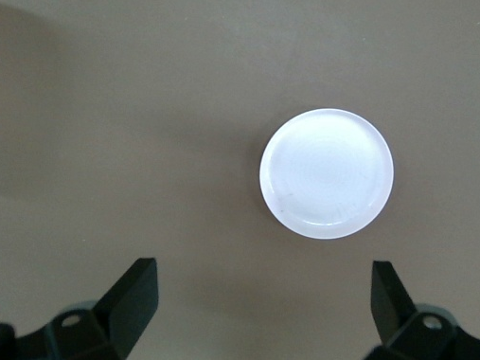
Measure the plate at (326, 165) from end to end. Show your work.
Real span ~ 18.6 cm
Edges: (259, 173), (393, 173)
Apparent span = 393 - 259 = 134 px
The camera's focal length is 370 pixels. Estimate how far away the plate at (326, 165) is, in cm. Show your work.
Distance = focal length * real span / apparent span = 370 * 18.6 / 134 = 51.4 cm
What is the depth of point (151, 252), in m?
0.535
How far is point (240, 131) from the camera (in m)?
0.513
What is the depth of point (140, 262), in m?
0.143
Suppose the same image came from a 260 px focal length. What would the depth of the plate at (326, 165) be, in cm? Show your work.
Distance = focal length * real span / apparent span = 260 * 18.6 / 134 = 36.1 cm
